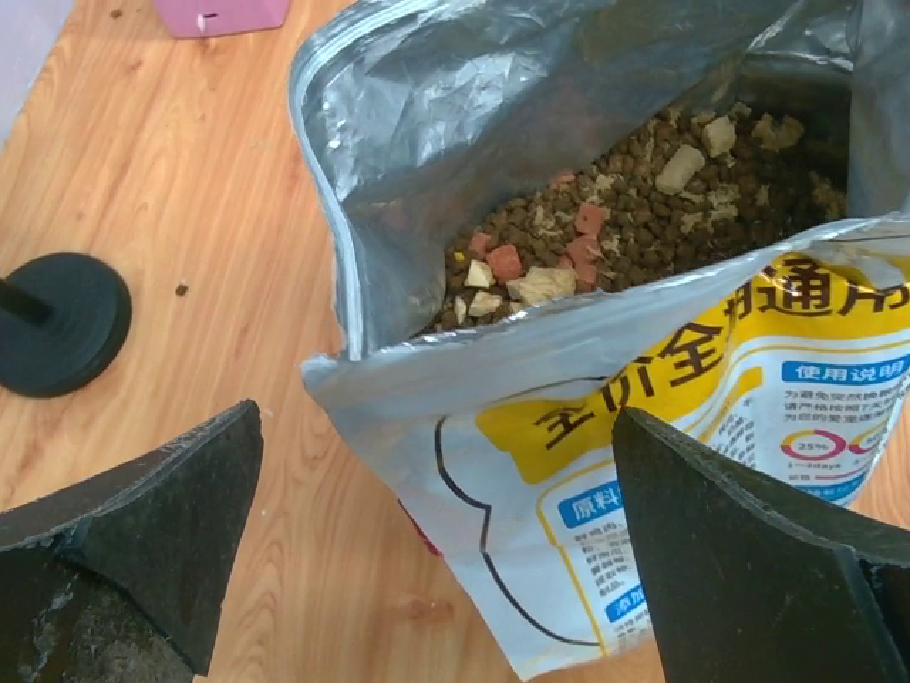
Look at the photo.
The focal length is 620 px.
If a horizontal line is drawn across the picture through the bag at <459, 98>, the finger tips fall below it.
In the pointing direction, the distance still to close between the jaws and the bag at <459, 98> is 84mm.
